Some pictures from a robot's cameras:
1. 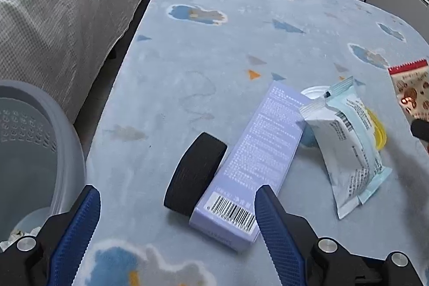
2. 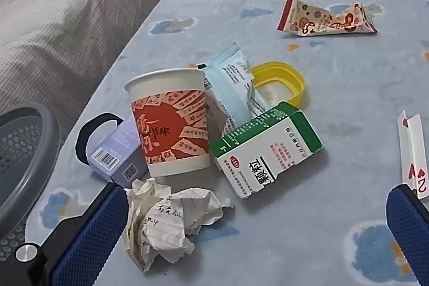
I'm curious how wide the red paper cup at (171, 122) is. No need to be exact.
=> about 6 centimeters
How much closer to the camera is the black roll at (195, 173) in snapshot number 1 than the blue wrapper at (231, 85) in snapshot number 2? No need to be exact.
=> 13 centimeters
